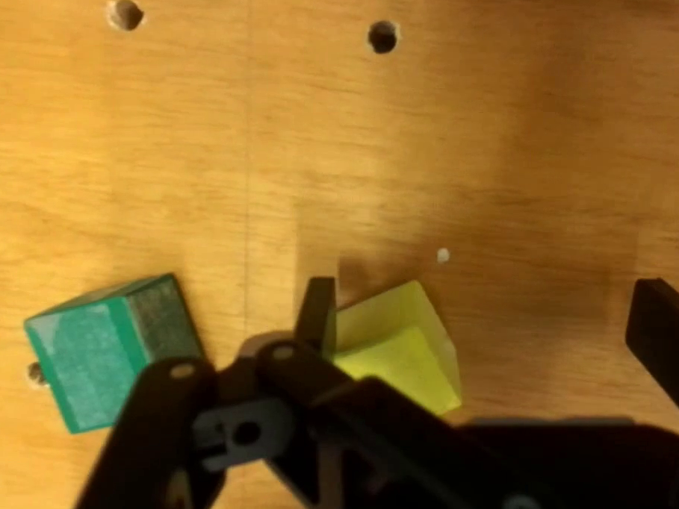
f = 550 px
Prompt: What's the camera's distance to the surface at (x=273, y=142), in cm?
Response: 17.6 centimetres

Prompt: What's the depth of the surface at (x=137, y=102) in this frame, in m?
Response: 0.183 metres

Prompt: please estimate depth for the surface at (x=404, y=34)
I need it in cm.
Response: 15.9 centimetres

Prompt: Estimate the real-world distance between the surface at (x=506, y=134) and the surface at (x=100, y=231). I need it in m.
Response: 0.139 metres

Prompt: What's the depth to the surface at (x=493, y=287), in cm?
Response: 17.0 centimetres

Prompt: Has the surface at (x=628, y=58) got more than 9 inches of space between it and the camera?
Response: No

